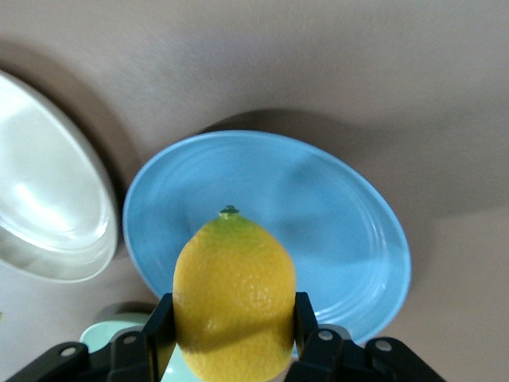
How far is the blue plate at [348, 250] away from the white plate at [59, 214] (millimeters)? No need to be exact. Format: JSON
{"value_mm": 257}
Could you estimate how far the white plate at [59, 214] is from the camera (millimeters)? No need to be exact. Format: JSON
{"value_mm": 283}
